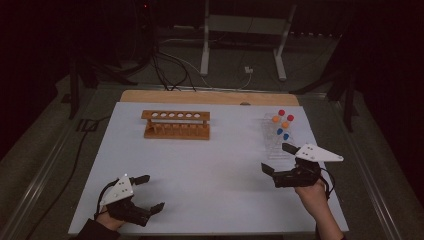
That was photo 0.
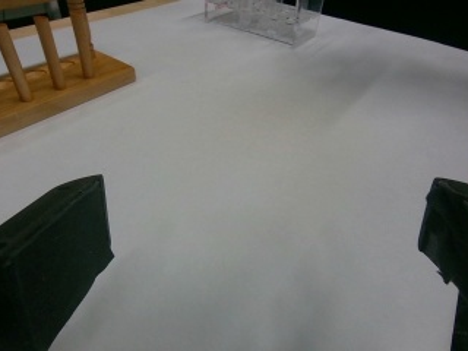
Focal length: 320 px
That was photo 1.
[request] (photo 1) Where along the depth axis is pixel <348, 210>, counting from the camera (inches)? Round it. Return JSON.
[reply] {"result_in": 8}
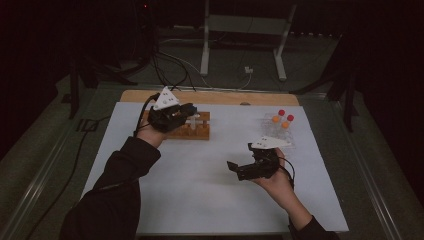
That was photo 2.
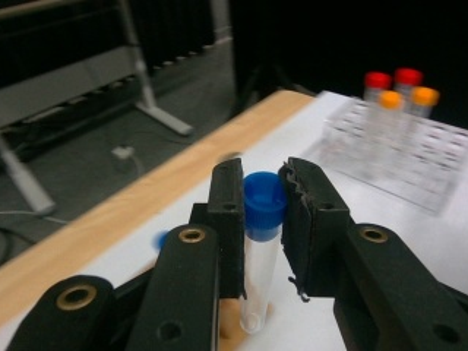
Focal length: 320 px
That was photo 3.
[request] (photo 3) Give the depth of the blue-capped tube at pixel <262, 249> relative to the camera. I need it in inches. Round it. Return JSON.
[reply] {"result_in": 4}
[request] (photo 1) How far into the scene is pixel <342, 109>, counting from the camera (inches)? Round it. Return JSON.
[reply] {"result_in": 13}
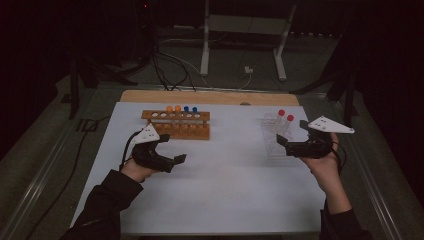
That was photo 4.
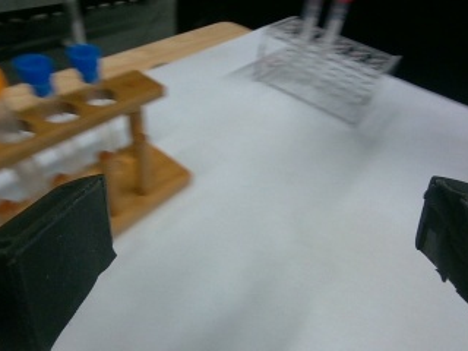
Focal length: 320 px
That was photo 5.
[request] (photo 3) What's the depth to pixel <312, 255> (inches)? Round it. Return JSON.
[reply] {"result_in": 3}
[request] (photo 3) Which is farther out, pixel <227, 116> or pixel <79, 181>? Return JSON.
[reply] {"result": "pixel <227, 116>"}
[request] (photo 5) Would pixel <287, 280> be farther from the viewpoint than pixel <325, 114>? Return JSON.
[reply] {"result": false}
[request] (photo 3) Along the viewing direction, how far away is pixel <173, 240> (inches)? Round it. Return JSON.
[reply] {"result_in": 3}
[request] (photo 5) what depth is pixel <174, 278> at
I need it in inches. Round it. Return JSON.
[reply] {"result_in": 9}
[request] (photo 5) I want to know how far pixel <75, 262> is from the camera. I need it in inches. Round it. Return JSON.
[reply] {"result_in": 3}
